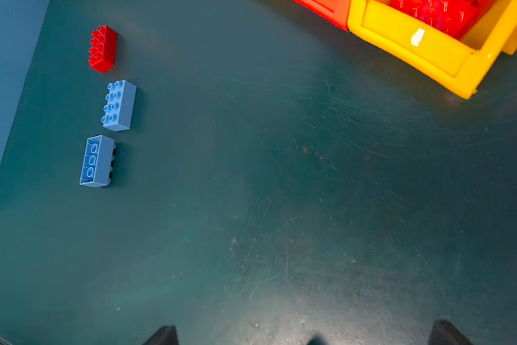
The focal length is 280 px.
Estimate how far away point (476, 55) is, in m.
0.186
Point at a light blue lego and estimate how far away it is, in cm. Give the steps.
Pixel: (119, 107)
Opposite edges: (114, 130), (123, 80)
Apparent size = √((123 - 114)² + (130 - 80)²) = 51 px
True size ≈ 6.9 cm
Depth = focal length × true size / apparent size = 280 × 6.9 / 51 = 37.9 cm
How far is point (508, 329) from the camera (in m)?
0.188
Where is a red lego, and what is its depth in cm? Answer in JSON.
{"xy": [105, 36], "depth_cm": 44.5}
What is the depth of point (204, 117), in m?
0.345
